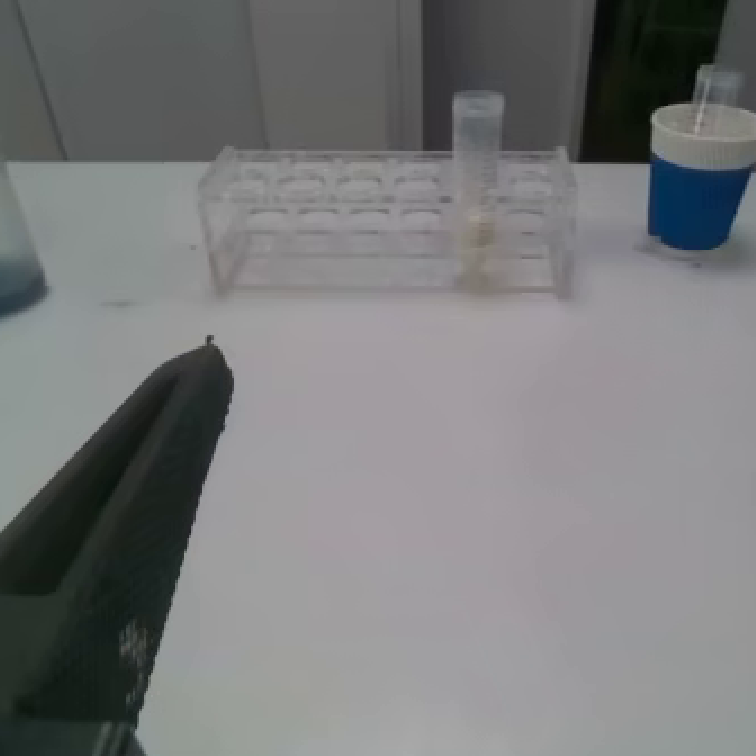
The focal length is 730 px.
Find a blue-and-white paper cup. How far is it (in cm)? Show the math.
Pixel: (700, 163)
Edge pixels: (650, 174), (747, 179)
Span in pixels = sqrt((747 - 650)**2 + (179 - 174)**2) = 97 px
True span ~ 6.4 cm
Distance from the camera = focal length * true span / span in pixels = 730 * 6.4 / 97 = 48.2 cm
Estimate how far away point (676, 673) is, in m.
0.272
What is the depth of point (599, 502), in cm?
33.8
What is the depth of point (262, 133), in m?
1.371
